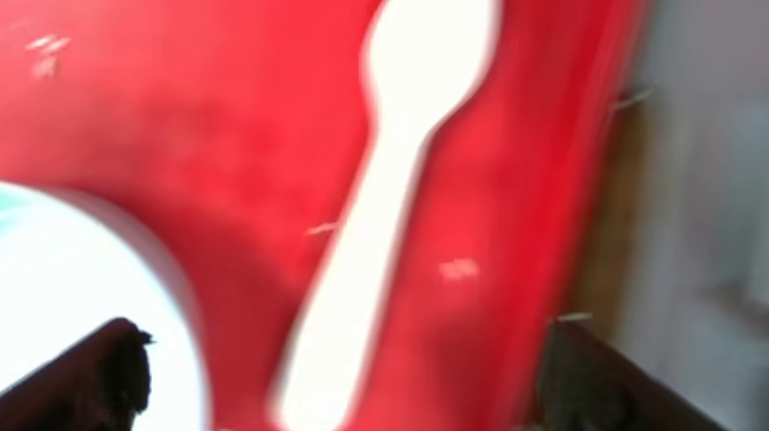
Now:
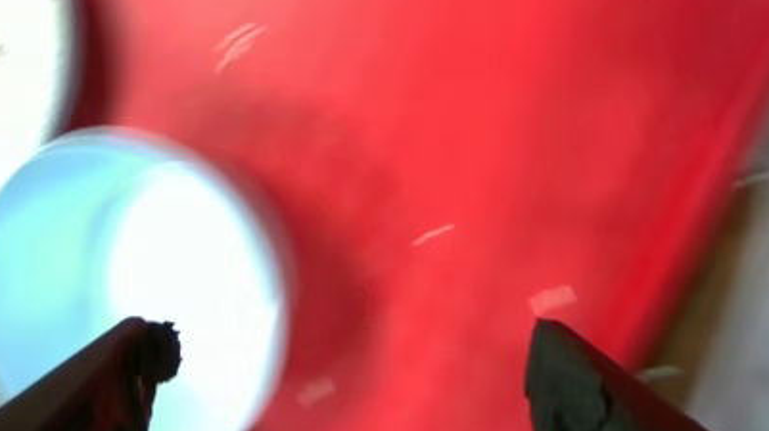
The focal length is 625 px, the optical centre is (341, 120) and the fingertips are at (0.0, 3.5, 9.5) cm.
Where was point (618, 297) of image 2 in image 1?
[525, 253]
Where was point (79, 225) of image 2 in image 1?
out of view
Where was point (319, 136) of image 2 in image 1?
[175, 137]
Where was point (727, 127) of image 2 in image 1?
[602, 52]
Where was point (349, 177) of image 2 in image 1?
[221, 176]
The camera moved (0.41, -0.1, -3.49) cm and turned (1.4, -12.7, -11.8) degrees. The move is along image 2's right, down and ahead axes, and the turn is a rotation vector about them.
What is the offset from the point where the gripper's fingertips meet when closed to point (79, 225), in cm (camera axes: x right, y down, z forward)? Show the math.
Match in image 1: out of view, so can't triangulate
Depth by eye ~ 24.5 cm
Right of the camera = (x - centre x) * depth / focal length = (79 - 341) * 24.5 / 625 = -10.3 cm
Down from the camera = (y - centre y) * depth / focal length = (225 - 120) * 24.5 / 625 = 4.1 cm
From the fingertips = (right, down, depth) - fingertips = (-10.3, 4.1, 24.5) - (0.0, 3.5, 9.5) = (-10.3, 0.6, 15.0) cm
Between the fingers? no
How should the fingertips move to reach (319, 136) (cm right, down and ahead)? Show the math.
Match in image 1: (175, 137)
Lens distortion: small
Corrected for the turn = (175, 137) rotated by (-1.4, 12.7, 11.8) degrees = (315, 132)
Disparity in x = 315 - 319 = -4 px, too small to triangulate
Depth by eye ~ 23.5 cm
Right of the camera = (x - centre x) * depth / focal length = (319 - 341) * 23.5 / 625 = -0.8 cm
Down from the camera = (y - centre y) * depth / focal length = (136 - 120) * 23.5 / 625 = 0.6 cm
From the fingertips = (right, down, depth) - fingertips = (-0.8, 0.6, 23.5) - (0.0, 3.5, 9.5) = (-0.8, -2.9, 14.0) cm
Between the fingers? no
